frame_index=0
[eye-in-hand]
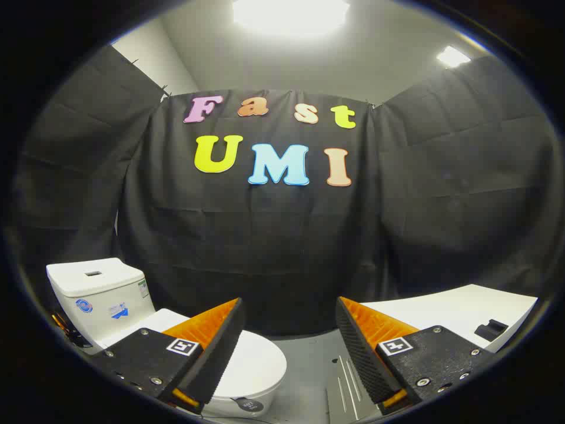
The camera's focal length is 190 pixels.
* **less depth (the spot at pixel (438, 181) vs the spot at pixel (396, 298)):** The spot at pixel (438, 181)
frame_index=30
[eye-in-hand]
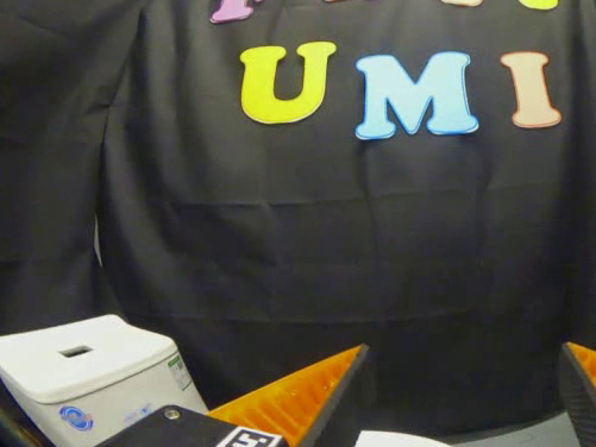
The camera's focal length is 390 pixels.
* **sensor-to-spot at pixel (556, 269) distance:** 93cm
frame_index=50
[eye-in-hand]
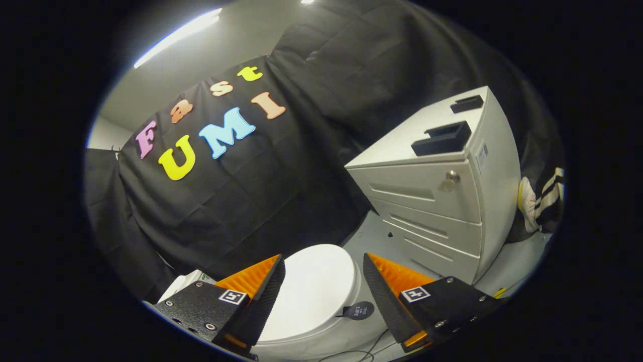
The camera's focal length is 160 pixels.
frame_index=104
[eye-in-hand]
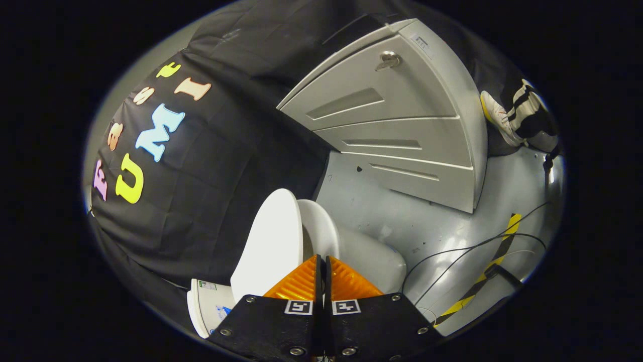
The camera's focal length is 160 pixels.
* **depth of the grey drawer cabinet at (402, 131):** 22cm
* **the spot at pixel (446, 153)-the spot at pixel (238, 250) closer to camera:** The spot at pixel (446, 153)
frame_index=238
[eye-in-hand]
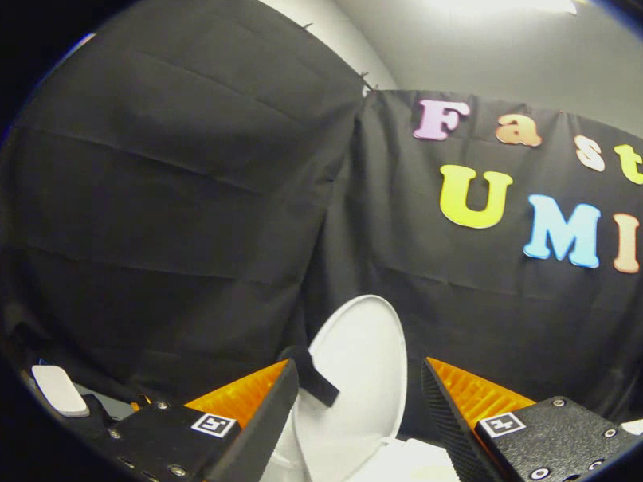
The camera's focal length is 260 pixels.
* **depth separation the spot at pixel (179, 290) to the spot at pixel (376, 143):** 47cm
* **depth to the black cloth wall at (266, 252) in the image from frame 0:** 103cm
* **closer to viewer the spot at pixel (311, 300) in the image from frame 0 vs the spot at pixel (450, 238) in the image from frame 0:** The spot at pixel (450, 238) in the image from frame 0
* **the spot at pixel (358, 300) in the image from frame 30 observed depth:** 104cm
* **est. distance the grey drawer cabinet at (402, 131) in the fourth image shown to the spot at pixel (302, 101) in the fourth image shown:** 19cm
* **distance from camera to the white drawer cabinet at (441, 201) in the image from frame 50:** 22cm
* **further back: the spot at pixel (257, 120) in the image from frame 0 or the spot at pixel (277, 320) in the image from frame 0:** The spot at pixel (257, 120) in the image from frame 0
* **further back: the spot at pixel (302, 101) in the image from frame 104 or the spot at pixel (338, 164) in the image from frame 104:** The spot at pixel (338, 164) in the image from frame 104
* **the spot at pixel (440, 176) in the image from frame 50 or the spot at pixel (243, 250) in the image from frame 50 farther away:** The spot at pixel (243, 250) in the image from frame 50
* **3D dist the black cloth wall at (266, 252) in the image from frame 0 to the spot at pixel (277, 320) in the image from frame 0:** 49cm
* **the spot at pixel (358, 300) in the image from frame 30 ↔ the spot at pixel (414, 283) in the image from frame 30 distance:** 16cm
